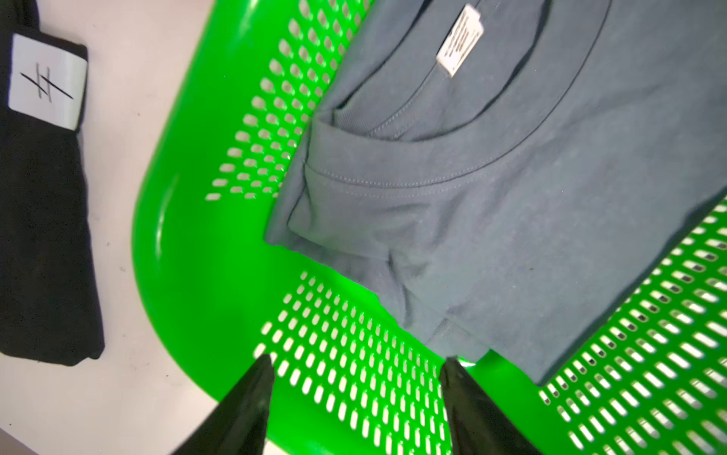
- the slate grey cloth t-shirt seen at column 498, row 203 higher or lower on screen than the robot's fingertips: higher
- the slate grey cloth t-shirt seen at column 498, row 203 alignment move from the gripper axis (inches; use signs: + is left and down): (-3, -1)
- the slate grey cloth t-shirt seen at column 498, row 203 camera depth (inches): 6
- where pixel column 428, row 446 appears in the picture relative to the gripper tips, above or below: below
